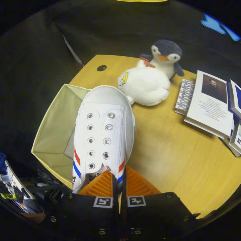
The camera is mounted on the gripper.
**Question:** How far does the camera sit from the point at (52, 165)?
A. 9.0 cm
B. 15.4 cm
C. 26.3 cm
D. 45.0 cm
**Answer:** C. 26.3 cm

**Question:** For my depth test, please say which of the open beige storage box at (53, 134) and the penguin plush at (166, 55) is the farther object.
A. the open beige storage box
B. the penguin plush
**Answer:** A. the open beige storage box

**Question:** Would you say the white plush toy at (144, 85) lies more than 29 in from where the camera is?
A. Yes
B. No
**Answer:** B. No

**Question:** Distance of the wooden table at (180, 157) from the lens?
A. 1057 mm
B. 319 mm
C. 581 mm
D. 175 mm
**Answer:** B. 319 mm

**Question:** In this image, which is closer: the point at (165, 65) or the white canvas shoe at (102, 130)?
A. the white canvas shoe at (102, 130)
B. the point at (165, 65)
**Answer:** A. the white canvas shoe at (102, 130)

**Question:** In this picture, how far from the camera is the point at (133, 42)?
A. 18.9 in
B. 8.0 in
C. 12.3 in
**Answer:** A. 18.9 in

